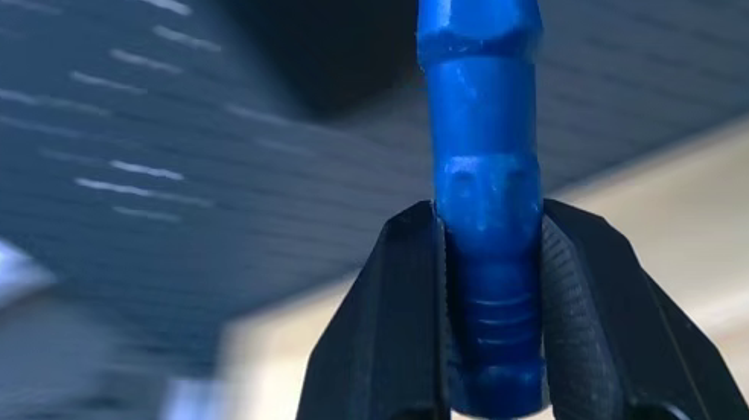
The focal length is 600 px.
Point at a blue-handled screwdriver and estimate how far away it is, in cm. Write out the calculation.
Pixel: (478, 31)
Endpoints: (436, 195), (541, 194)
Size in the image = √((541 − 436)² + (195 − 194)²) = 105 px
Actual size ≈ 1.6 cm
Distance from the camera = focal length × actual size ÷ size in the image = 600 × 1.6 ÷ 105 = 9.1 cm
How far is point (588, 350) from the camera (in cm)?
6.8
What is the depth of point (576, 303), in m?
0.074
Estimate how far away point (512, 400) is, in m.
0.091
